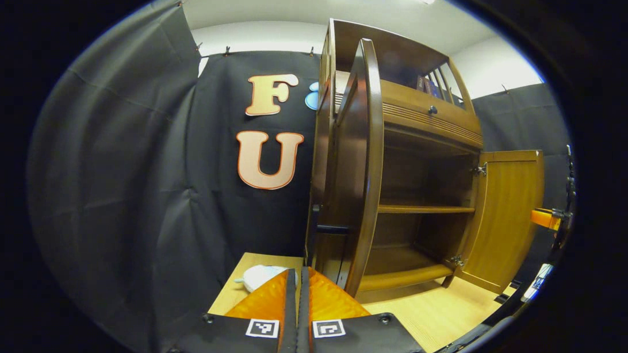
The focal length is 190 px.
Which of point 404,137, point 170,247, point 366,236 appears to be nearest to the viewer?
point 366,236

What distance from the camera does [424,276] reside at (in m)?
0.487

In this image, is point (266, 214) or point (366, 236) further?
point (266, 214)

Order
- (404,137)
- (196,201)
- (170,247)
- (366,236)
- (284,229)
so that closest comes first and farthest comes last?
1. (366,236)
2. (404,137)
3. (170,247)
4. (196,201)
5. (284,229)

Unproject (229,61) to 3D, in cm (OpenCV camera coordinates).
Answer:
(-50.8, -85.1, 86.4)

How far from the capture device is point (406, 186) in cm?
77.9

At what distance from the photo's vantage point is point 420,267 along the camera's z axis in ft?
1.858

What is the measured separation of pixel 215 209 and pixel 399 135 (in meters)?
0.917

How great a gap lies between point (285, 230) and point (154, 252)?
0.670m

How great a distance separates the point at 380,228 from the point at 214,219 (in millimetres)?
851

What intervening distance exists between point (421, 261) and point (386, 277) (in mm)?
239

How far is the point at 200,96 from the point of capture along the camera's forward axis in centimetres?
78.9

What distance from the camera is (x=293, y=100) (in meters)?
0.904

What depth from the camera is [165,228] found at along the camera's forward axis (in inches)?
22.22

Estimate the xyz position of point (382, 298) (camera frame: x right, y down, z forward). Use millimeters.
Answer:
(256, 479, 484)

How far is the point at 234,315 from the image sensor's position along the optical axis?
5.9cm

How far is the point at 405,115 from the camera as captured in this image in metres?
0.416

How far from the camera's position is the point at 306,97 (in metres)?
0.915

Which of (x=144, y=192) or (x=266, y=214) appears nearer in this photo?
(x=144, y=192)

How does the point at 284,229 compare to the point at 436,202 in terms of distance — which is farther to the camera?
the point at 284,229

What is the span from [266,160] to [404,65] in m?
0.954

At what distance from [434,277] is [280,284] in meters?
0.680

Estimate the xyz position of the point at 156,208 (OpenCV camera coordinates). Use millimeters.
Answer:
(-634, 138, 530)
